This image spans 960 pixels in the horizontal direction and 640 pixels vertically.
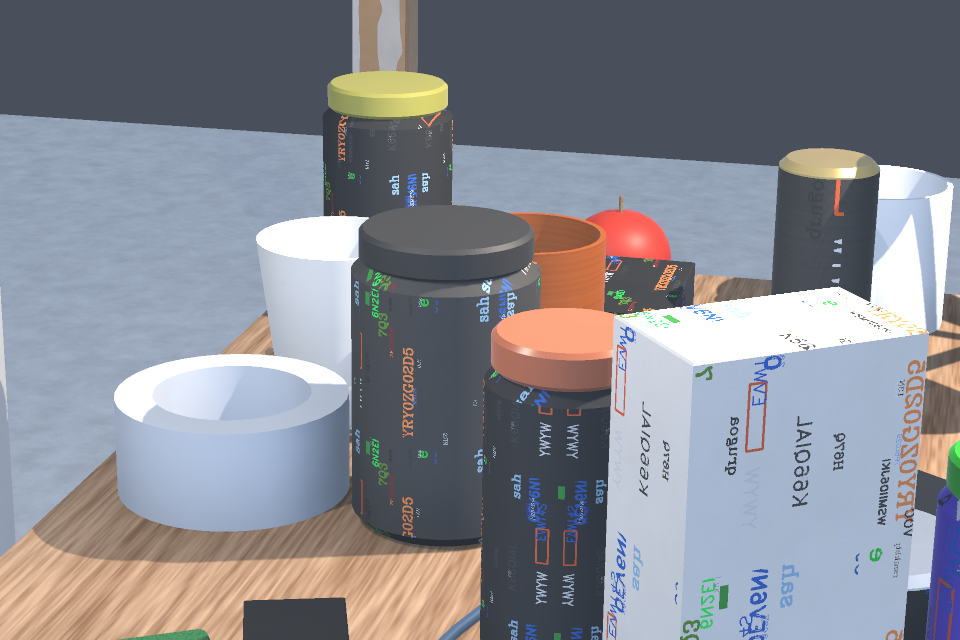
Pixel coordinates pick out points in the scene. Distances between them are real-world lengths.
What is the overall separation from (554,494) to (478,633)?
11.8 cm

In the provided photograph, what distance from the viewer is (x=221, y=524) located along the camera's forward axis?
0.96 meters

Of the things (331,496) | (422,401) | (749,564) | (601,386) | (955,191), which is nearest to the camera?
(749,564)

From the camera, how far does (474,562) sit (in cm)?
93.8

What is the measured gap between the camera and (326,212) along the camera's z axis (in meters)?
1.25

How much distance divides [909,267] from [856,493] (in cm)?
53.3

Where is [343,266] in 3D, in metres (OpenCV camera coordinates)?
(-0.068, -0.027, 1.051)

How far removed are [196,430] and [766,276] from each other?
12.215 feet

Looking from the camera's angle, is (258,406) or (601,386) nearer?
(601,386)

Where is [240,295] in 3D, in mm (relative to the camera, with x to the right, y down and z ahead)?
(-504, -52, 4414)

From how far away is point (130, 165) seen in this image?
5470 mm

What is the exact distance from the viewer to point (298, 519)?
0.98 m

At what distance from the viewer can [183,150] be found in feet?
18.49

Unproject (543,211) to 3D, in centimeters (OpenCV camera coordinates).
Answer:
(15.4, -26.3, 509.1)

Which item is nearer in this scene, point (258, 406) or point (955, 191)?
point (258, 406)

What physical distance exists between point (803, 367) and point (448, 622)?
9.73 inches

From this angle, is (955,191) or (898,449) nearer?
(898,449)

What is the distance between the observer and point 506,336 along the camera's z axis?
0.78 meters

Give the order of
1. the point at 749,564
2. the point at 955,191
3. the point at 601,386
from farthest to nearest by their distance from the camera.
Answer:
1. the point at 955,191
2. the point at 601,386
3. the point at 749,564

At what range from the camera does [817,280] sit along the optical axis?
3.618 ft

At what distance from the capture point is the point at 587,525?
2.567ft

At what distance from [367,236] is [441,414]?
8.5 centimetres

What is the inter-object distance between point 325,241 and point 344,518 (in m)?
0.20
